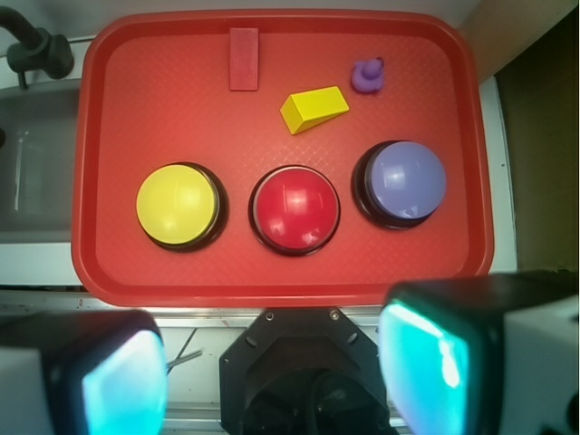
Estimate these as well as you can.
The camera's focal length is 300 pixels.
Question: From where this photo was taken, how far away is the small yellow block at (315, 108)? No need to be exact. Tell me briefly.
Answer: The small yellow block at (315, 108) sits 28 cm from the camera.

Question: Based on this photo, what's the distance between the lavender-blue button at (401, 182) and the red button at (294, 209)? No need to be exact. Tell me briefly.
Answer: Going straight from the lavender-blue button at (401, 182) to the red button at (294, 209) covers 10 cm.

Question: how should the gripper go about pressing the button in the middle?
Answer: come straight down over the center of its dome with the fingers closed and push gently.

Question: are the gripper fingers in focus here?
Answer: no, they're blurry with a bright cyan glow on them, while the stuff further away looks sharper.

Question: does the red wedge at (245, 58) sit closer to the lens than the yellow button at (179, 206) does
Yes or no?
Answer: No.

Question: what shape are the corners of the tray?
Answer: rounded

